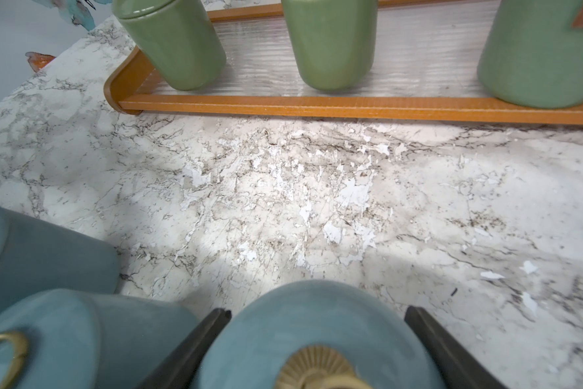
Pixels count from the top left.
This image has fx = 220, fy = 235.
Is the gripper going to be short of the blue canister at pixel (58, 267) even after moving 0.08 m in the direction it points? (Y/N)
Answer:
N
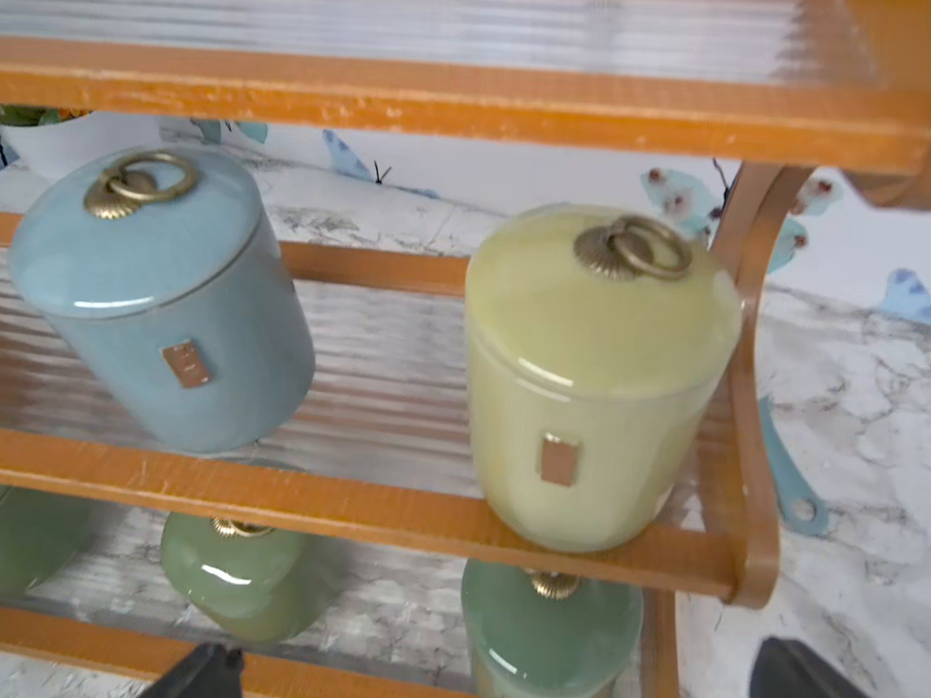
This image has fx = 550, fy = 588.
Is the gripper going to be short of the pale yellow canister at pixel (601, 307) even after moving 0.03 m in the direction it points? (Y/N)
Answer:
Y
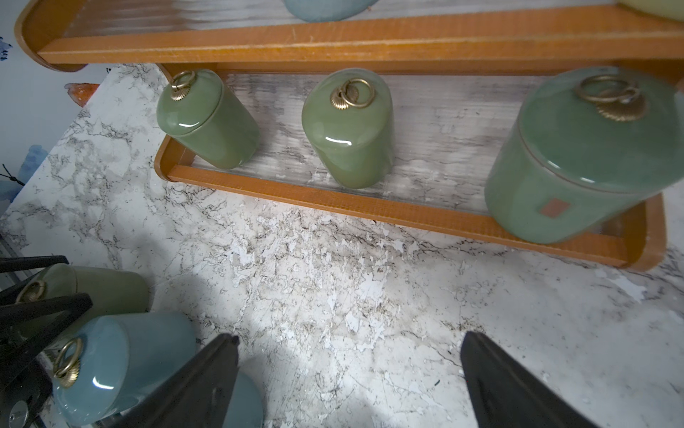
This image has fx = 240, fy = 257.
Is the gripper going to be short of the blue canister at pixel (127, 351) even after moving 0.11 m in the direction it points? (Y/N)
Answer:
N
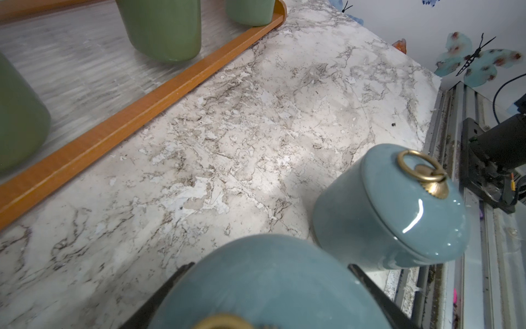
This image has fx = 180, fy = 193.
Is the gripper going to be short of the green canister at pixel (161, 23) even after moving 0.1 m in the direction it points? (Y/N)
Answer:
Y
